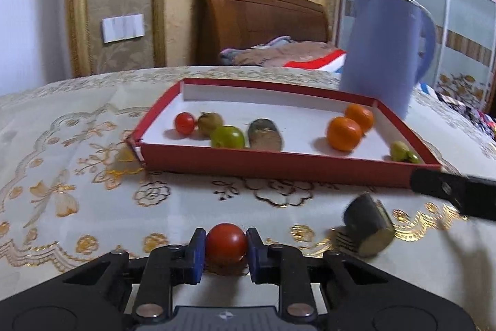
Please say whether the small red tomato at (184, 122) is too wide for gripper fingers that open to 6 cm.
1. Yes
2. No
2. No
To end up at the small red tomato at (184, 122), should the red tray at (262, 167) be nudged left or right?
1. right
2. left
2. left
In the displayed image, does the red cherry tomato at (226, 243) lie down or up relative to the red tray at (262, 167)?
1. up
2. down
2. down
